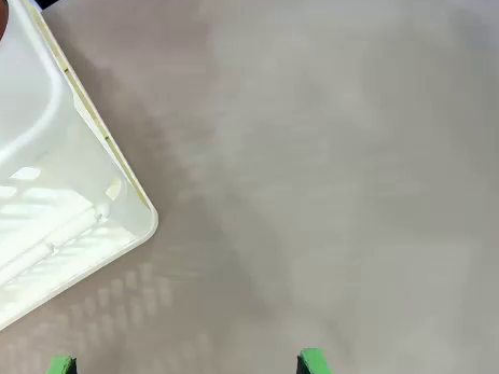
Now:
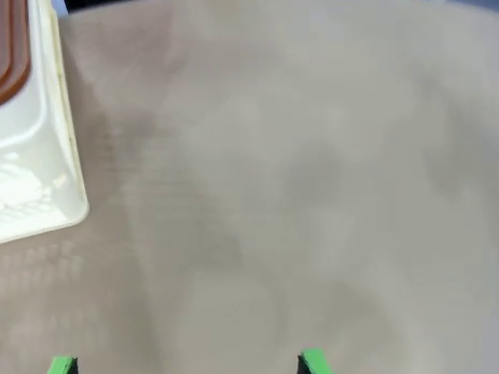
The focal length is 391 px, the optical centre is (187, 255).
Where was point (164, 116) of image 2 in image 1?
[210, 77]
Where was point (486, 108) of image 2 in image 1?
out of view
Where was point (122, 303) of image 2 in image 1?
[236, 319]
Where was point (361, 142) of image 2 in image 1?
[436, 47]
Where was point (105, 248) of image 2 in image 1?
[194, 257]
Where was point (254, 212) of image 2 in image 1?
[358, 159]
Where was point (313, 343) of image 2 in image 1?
[465, 296]
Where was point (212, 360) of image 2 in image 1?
[363, 354]
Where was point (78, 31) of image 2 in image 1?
[71, 19]
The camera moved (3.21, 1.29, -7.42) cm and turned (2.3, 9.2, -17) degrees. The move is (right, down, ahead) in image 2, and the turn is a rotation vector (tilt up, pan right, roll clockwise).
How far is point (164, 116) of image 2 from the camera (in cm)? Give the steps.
Match in image 1: (210, 77)
Lens distortion: too large to triangulate
Depth by eye ≈ 35.5 cm
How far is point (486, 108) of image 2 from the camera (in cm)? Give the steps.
Match in image 1: out of view, so can't triangulate
Depth by eye ≈ 41.1 cm
